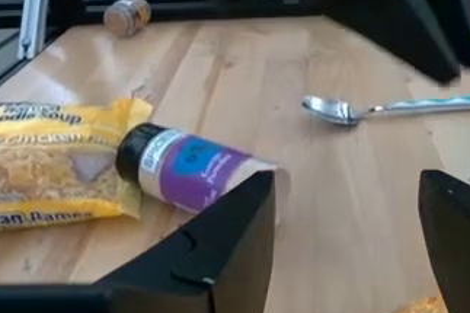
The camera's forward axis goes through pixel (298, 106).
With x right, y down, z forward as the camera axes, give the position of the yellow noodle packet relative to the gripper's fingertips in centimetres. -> (-19.3, 2.0, 17.8)
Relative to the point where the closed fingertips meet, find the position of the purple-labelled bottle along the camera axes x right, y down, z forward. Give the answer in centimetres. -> (-8.0, 1.7, 17.1)
